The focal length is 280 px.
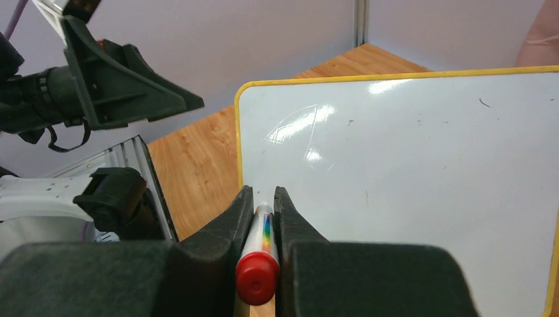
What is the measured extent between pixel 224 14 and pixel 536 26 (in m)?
0.58

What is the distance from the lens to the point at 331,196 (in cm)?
33.5

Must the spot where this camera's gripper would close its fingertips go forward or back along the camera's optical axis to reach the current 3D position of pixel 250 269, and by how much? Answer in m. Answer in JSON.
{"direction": "back", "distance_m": 0.082}

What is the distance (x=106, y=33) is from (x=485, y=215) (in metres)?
0.71

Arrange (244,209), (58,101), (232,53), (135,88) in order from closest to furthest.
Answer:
(244,209) → (135,88) → (58,101) → (232,53)

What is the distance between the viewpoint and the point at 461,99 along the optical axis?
28.8 cm

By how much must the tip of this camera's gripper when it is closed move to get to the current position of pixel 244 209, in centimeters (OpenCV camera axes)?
(-0.7, 0.1, -3.9)

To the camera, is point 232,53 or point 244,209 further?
point 232,53

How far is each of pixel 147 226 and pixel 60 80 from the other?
10.88 inches

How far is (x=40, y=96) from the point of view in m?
0.28

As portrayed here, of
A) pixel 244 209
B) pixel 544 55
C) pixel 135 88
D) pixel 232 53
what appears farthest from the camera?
pixel 232 53

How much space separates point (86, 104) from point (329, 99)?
9.47 inches

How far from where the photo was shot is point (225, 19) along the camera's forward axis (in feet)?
2.23

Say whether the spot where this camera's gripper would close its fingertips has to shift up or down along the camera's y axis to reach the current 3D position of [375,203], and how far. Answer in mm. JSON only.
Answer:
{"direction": "down", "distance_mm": 34}

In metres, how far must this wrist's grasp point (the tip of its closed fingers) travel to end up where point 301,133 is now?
0.19

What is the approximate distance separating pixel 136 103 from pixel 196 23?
18.47 inches

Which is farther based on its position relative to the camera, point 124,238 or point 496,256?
point 124,238

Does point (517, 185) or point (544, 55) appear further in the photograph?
point (544, 55)

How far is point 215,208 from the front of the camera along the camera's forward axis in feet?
1.75

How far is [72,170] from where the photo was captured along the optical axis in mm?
685

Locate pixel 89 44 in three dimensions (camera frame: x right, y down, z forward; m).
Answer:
(-0.162, -0.097, 0.243)

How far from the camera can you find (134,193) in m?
0.43

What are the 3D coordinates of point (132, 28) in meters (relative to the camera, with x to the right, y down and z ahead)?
(-0.307, -0.273, 0.596)

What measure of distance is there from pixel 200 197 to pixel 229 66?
0.38 m

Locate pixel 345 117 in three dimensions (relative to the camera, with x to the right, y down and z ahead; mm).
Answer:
(77, -44, 319)

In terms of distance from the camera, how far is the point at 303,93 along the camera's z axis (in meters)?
0.33

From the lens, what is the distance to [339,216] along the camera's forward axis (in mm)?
334
